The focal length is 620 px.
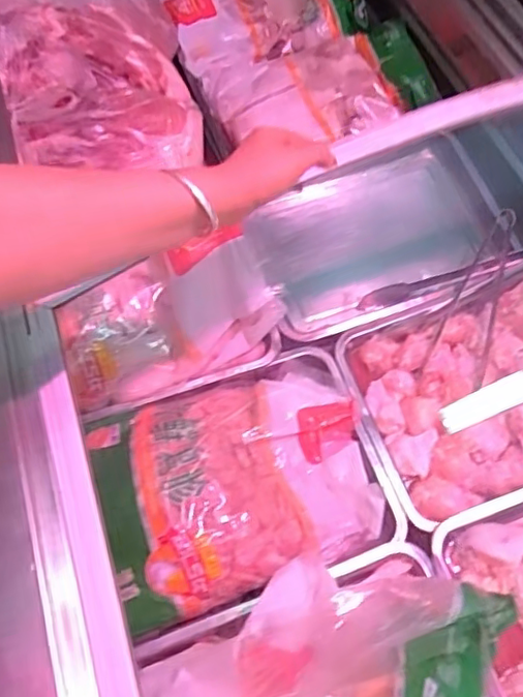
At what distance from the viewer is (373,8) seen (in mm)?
1129

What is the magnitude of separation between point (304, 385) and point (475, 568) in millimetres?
294

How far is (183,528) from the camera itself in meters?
0.706

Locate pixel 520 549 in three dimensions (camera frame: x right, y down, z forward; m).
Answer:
(0.305, 0.235, 0.729)

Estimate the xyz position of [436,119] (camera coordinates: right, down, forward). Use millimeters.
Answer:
(174, -227, 590)

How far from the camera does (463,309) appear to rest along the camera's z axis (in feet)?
2.884

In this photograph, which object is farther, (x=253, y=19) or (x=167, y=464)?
(x=253, y=19)

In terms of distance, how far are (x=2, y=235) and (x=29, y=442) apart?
0.246m

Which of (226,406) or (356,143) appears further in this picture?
(226,406)

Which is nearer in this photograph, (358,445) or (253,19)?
(358,445)

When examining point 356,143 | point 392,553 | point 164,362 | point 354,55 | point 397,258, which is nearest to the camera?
point 356,143

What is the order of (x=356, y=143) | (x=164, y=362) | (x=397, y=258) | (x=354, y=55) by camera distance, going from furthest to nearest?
(x=354, y=55) → (x=397, y=258) → (x=164, y=362) → (x=356, y=143)

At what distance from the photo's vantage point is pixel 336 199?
99.0 cm

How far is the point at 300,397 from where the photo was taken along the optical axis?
30.97 inches

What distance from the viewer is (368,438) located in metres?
0.815

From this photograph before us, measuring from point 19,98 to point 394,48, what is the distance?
0.628 metres

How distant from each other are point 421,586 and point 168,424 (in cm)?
34.0

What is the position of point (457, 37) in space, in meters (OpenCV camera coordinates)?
(0.357, -0.566, 1.073)

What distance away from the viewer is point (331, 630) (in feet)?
1.966

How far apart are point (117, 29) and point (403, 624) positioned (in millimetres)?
952

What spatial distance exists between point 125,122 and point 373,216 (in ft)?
1.344

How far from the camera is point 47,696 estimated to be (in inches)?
18.80

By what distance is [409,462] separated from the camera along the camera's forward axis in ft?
2.647
